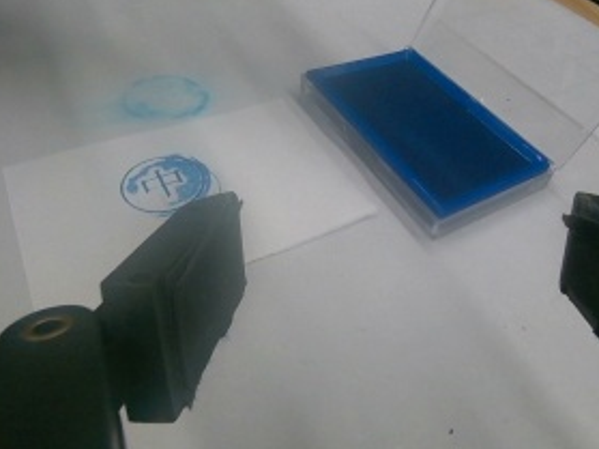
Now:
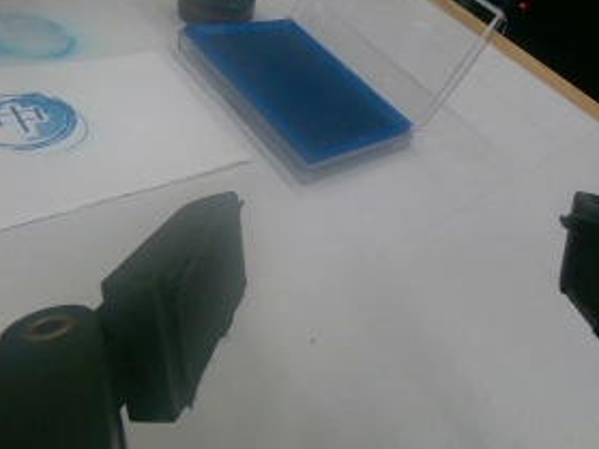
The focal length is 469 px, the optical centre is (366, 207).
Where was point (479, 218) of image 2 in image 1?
out of view
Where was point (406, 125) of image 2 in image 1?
[545, 163]
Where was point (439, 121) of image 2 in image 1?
[580, 150]
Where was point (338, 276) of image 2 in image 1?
[476, 351]
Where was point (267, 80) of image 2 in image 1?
[391, 123]
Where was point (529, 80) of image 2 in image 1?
out of view
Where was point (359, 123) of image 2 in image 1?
[492, 165]
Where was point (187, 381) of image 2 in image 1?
on the gripper
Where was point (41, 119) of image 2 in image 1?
[181, 181]
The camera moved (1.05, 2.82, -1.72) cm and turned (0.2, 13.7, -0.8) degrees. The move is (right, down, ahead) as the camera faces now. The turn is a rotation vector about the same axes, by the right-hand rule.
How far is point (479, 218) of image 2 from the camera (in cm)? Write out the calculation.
In image 1: out of view, so can't triangulate
Depth ≈ 27.5 cm
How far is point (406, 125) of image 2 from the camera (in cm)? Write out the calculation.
In image 1: (545, 163)
Lens distortion: small
With the camera's turn undone = (545, 163) rotated by (-0.2, -13.7, 0.8) degrees = (426, 169)
Disparity in y = 169 - 125 = 44 px
Pixels from centre = 169 - 207 = -38 px
Depth = (focal length * move down - pixels from centre * move ahead) / disparity = (469 * 2.82 - (-38) * (-1.72)) / 44 = (1322.58 - 65.36) / 44 = 1257.22 / 44 = 28.6 cm
